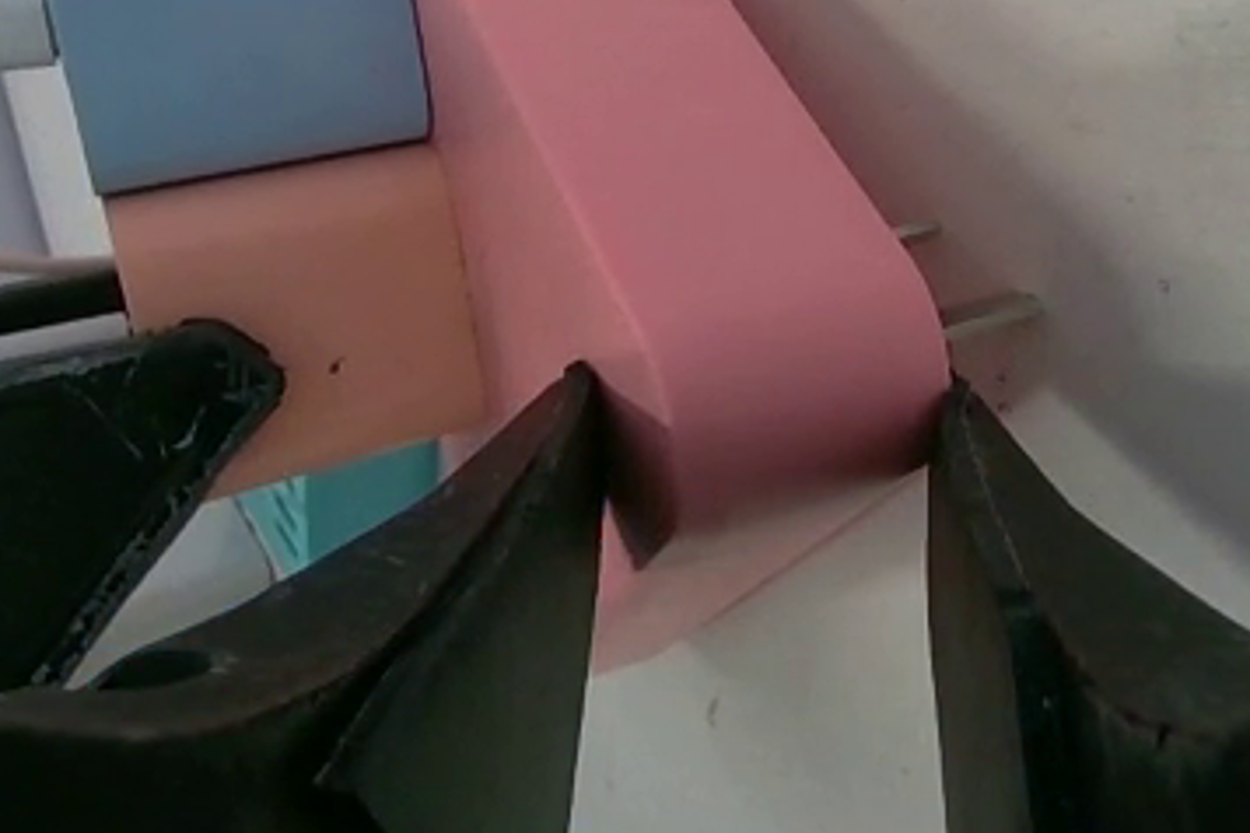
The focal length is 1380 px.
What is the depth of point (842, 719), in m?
0.210
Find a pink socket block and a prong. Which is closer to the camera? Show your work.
Pink socket block: at (323, 257), depth ~ 18.0 cm
Prong: at (971, 320), depth ~ 15.6 cm
Depths: 15.6 < 18.0
Answer: prong
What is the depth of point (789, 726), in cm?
22.3
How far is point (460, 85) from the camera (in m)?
0.166
